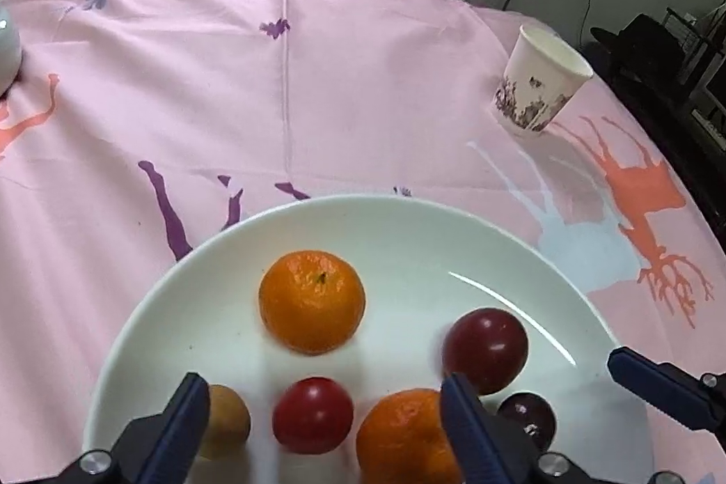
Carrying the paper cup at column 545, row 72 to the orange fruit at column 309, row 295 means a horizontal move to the left in the frame.
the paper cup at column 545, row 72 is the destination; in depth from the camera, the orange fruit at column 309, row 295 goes farther
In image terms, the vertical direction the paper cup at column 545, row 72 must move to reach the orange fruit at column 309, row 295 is down.
